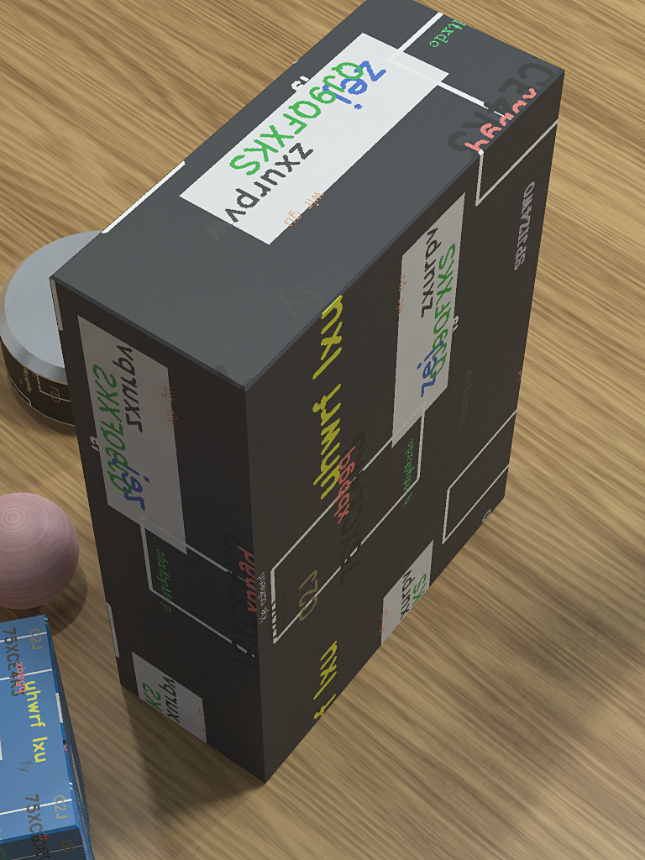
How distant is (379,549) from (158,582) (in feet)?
0.263

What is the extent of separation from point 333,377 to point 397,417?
62 mm

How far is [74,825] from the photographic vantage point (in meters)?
0.495

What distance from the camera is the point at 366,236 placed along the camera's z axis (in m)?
0.473

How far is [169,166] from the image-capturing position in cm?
80.2

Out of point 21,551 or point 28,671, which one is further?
point 21,551

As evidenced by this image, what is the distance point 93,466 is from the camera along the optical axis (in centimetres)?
52.5

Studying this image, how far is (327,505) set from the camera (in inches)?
20.76

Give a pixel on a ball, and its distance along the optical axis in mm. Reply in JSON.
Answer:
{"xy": [34, 550], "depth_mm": 625}

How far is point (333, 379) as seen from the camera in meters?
0.484

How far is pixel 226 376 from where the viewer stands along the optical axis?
44.3 cm

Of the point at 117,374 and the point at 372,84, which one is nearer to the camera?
the point at 117,374

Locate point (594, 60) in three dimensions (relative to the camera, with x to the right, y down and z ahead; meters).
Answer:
(0.132, -0.179, 0.848)

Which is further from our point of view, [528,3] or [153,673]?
[528,3]

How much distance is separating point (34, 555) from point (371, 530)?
0.130m

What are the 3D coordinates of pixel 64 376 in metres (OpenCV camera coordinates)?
(-0.101, -0.021, 0.682)

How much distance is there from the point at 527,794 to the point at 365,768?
57 mm

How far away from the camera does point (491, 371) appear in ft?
1.957
